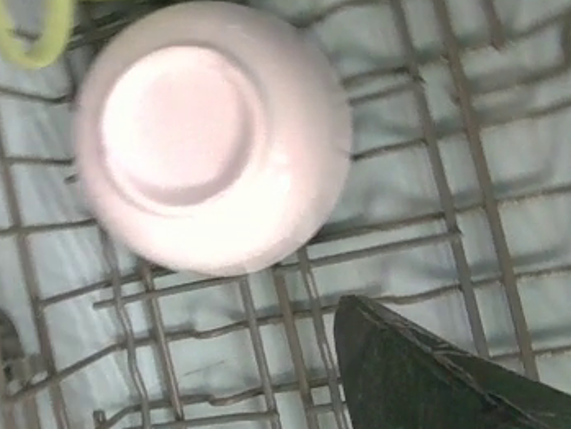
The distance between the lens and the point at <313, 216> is 271 millimeters.
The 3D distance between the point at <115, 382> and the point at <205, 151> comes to 131 millimeters.
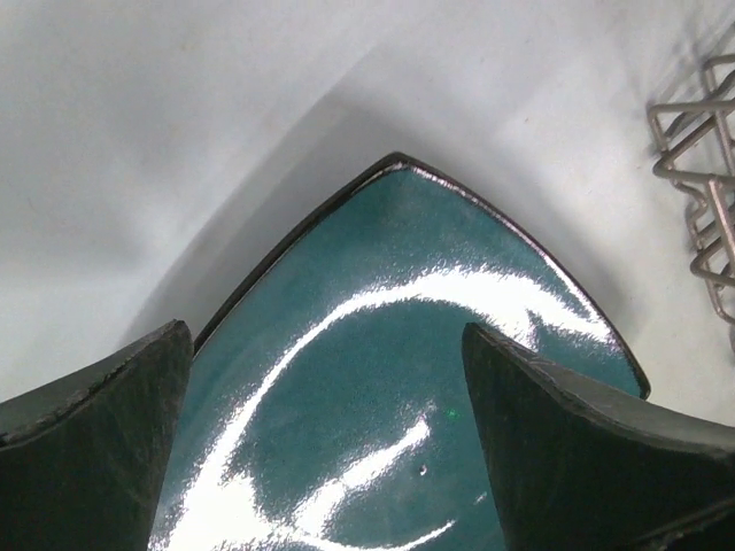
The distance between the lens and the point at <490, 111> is 189 millimeters.
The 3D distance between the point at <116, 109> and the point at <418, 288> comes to 118 millimeters.
